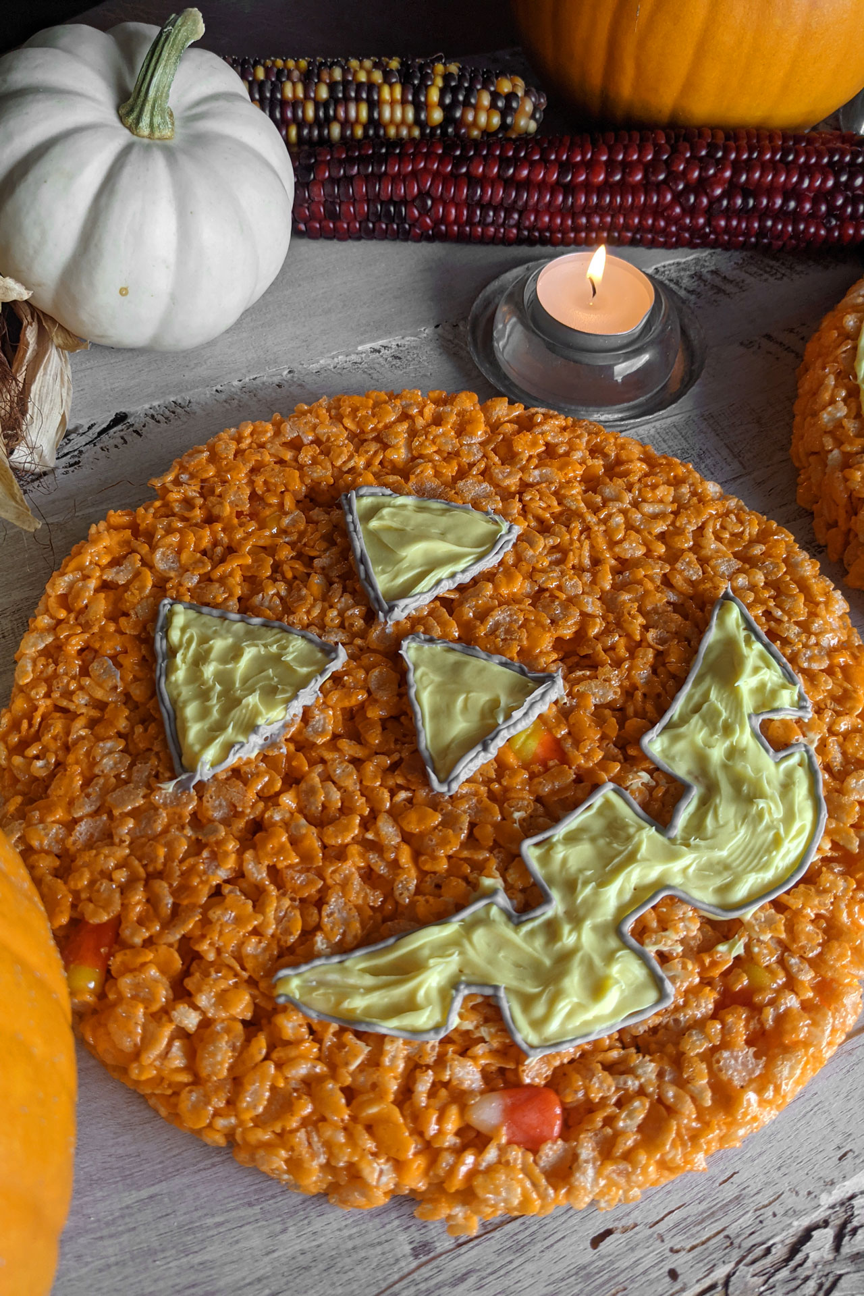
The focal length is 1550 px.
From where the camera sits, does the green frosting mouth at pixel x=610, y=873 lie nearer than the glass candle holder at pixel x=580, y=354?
yep
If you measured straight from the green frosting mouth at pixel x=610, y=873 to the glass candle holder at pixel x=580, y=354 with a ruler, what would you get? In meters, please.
about 0.189 m
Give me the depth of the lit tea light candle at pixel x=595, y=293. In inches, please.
about 19.4 in
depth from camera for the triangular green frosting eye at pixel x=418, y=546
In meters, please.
about 0.412 m
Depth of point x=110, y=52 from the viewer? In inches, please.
about 18.4 in
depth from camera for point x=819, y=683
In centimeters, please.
about 40.7 cm
